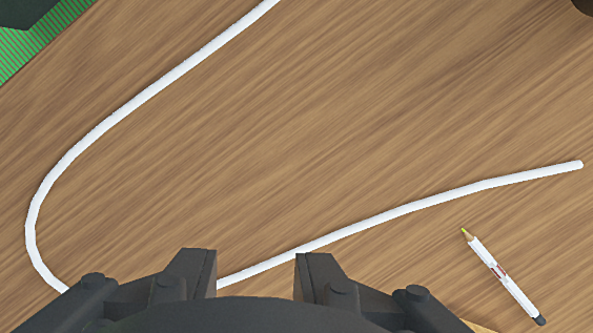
Q: Say the move that gets the fingers lined up with the pencil at (504, 278). Measure in cm. Answer in JSON. Use signs: + is right and up.
A: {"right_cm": 18.4, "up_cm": -10.4}
Q: Tell me how to nudge the arm so it's aiming right at the spot at (122, 115). Measure in cm. Answer in JSON. Use signs: + is right and up.
A: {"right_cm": -9.3, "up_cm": 1.9}
Q: In a straight line, how far is the spot at (261, 205) from the fingertips? Measure in cm. Answer in JSON.
A: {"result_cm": 20.6}
Q: How much further along its pointing direction must the tool tip go to reach the level of the pencil at (504, 278)? Measure in cm. Answer in JSON.
A: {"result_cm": 19.9}
Q: How deep is the spot at (122, 115) relative to the fingertips, in the gripper's pointing direction? Measure in cm. Answer in JSON.
A: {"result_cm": 19.2}
